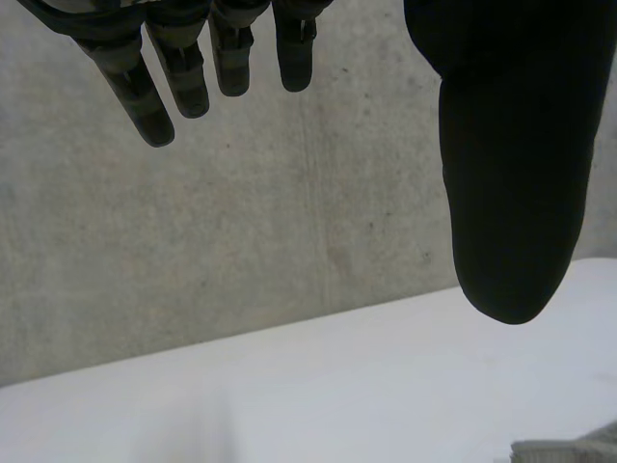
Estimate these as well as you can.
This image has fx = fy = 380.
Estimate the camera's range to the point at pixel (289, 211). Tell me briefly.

Around 65.1 cm.

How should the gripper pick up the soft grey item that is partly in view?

Pinch it gently by an edge and lift it slowly.

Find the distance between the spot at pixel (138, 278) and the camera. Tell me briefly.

It's 59.8 cm away.

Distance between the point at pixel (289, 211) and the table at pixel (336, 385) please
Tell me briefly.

I get 30.0 cm.

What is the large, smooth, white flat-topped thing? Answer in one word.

Table

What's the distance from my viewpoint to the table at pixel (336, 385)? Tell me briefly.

Depth: 46.7 cm.

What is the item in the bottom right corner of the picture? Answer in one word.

Cloth

